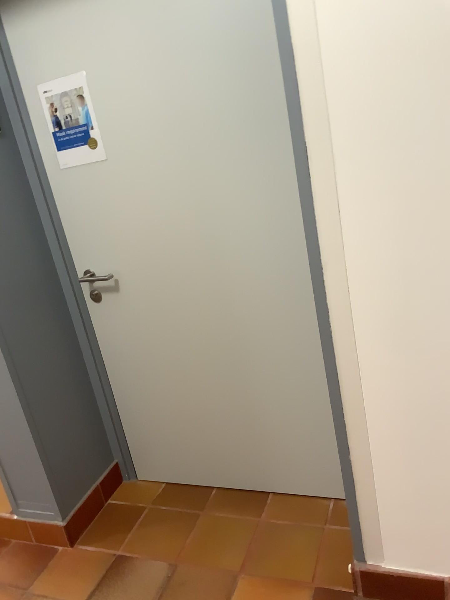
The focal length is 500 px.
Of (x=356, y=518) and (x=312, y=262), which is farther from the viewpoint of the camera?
(x=356, y=518)

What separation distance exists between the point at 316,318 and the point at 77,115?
1122 millimetres

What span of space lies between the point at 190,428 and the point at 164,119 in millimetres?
1233

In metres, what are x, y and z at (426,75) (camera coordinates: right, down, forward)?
(0.42, -0.45, 1.03)

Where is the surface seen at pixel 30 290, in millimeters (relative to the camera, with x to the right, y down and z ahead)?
(-731, -11, 1888)

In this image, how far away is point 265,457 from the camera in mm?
2012

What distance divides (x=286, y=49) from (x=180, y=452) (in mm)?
1664

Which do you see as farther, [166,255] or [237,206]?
[166,255]

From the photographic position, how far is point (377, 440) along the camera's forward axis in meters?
1.36

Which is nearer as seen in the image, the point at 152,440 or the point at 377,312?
the point at 377,312

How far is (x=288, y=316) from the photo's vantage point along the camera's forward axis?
1.76 metres

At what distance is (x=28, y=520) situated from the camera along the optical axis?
2.05m

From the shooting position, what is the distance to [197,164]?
66.2 inches

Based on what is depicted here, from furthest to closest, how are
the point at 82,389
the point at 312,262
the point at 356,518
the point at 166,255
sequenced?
the point at 82,389
the point at 166,255
the point at 356,518
the point at 312,262

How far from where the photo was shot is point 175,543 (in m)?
1.90

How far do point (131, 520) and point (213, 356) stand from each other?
0.78m

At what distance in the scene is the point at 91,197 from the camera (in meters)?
1.88

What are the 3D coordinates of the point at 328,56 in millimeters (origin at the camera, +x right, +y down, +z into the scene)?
(225, -511, 1077)

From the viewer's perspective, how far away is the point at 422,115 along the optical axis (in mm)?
1055

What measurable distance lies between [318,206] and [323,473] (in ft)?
3.91

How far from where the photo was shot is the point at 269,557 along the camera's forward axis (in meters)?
1.75

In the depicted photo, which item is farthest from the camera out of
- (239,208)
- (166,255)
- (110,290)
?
(110,290)

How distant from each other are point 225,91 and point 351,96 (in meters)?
0.58
